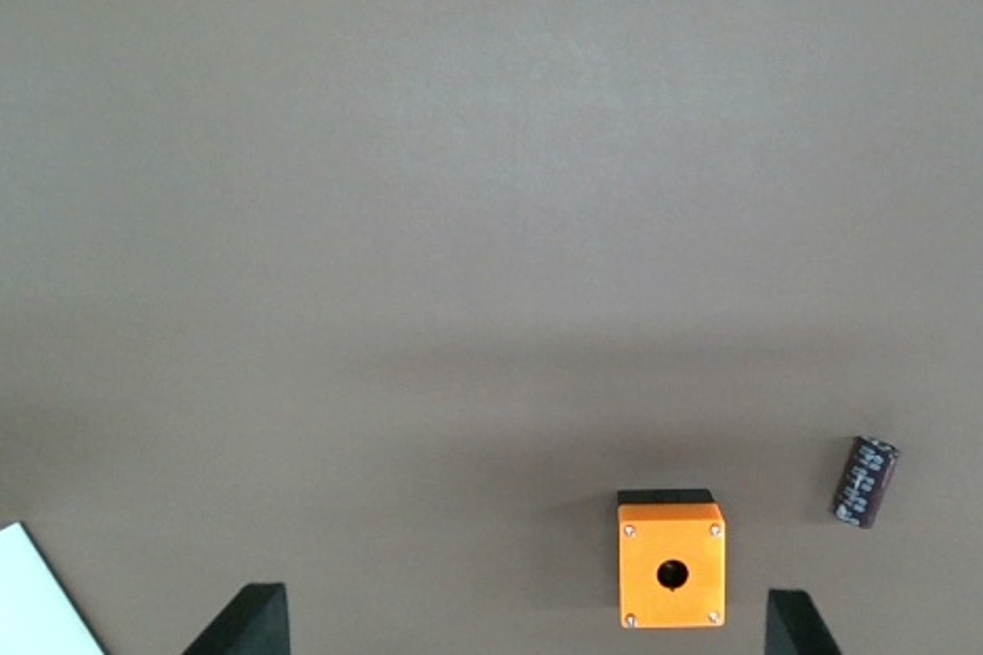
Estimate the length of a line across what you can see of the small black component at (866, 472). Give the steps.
Real span ≈ 6.4 cm
Edges: (848, 524), (878, 441)
Apparent span = sqrt((878 - 848)^2 + (524 - 441)^2) = 88 px
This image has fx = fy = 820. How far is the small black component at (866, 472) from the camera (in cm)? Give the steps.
Depth = focal length * real span / apparent span = 820 * 6.4 / 88 = 59.6 cm
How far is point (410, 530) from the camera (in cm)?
61.4
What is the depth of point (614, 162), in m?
0.578
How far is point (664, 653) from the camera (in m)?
0.628
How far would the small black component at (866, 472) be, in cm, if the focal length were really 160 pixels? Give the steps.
Depth = focal length * real span / apparent span = 160 * 6.4 / 88 = 11.6 cm
